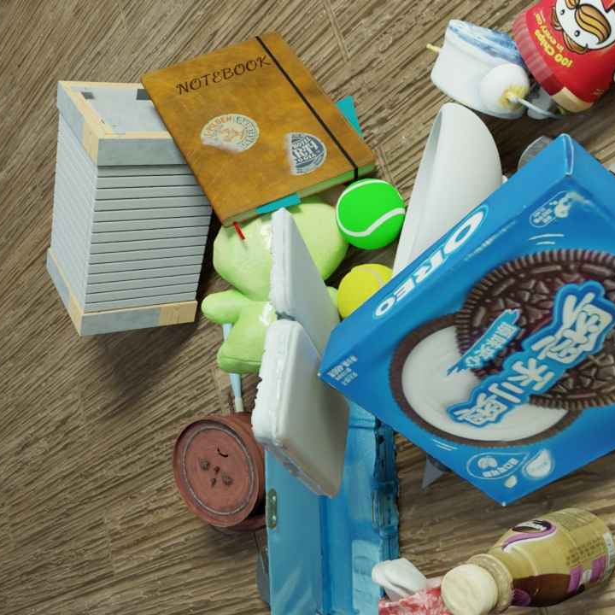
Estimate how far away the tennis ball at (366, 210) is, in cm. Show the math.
Endpoints: (369, 178), (369, 250)
Real span ≈ 6.7 cm
Apparent span = 250 − 178 = 72 px
Focal length ≈ 780 px
Depth = focal length × real span ÷ apparent span = 780 × 6.7 ÷ 72 = 72.6 cm
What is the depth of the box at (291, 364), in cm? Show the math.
Endpoints: (282, 209), (335, 495)
Real span ≈ 23.6 cm
Apparent span = √((335 − 282)² + (495 − 209)²) = 291 px
Depth = focal length × real span ÷ apparent span = 780 × 23.6 ÷ 291 = 63.3 cm
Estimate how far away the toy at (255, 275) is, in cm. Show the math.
Endpoints: (334, 209), (217, 365)
Real span ≈ 19.2 cm
Apparent span = √((334 − 217)² + (365 − 209)²) = 195 px
Depth = focal length × real span ÷ apparent span = 780 × 19.2 ÷ 195 = 76.8 cm
